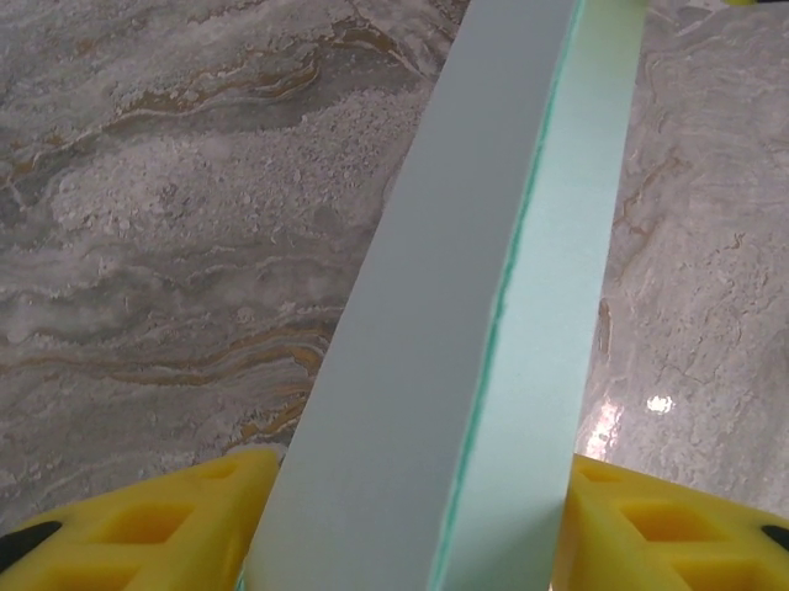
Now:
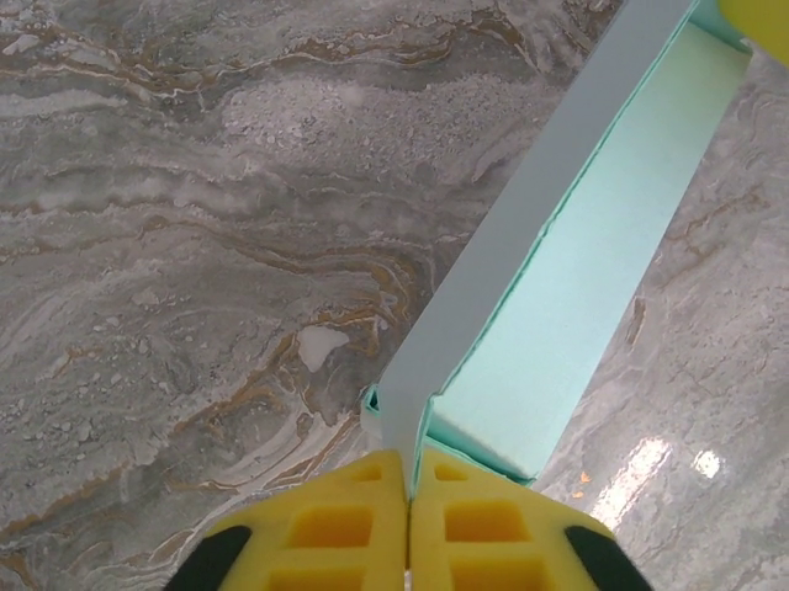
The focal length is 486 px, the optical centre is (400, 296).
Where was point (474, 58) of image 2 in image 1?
[347, 75]
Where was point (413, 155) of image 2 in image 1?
[307, 202]
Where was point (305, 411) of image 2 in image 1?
hidden
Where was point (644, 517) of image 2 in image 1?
hidden
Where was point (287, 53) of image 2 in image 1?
[121, 114]
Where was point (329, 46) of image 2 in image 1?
[173, 95]
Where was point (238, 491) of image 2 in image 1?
out of view
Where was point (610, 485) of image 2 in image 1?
hidden
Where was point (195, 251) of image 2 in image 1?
[54, 396]
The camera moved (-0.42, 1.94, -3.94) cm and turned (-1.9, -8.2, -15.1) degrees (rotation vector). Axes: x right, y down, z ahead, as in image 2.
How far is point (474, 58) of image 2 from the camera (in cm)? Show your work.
In image 1: (347, 75)
Lens distortion: small
Without the rotation = (347, 75) rotated by (1.9, 8.2, 15.1) degrees = (478, 58)
Parallax in x = 478 - 474 = 4 px, too small to triangulate
Estimated depth ≈ 25.9 cm
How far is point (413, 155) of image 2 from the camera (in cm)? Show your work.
In image 1: (307, 202)
Lens distortion: small
Without the rotation = (307, 202) rotated by (1.9, 8.2, 15.1) degrees = (406, 175)
Parallax in y = 175 - 155 = 20 px
Pixels from centre = 175 - 296 = -121 px
Depth = (focal length × move down - pixels from centre × move ahead) / parallax = (486 × 1.94 - (-121) × (-3.94)) / 20 = (942.84 - 476.74) / 20 = 466.1 / 20 = 23.3 cm
